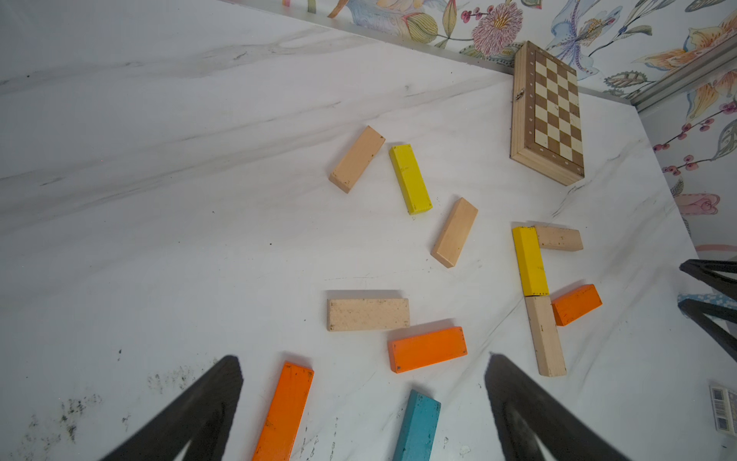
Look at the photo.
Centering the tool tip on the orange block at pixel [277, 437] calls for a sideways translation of 2.9 inches to the left.
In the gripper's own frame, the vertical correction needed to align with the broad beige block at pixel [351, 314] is 4.2 inches down.
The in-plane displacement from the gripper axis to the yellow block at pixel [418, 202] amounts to 2.7 inches to the right and 1.4 inches down.
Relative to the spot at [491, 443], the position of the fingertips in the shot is higher.
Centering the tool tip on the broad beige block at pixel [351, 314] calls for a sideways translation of 0.5 inches to the left.
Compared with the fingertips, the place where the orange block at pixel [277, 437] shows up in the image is lower.
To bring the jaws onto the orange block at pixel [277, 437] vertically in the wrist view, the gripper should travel 6.3 inches down.
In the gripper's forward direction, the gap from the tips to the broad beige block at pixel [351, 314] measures 5.3 inches.
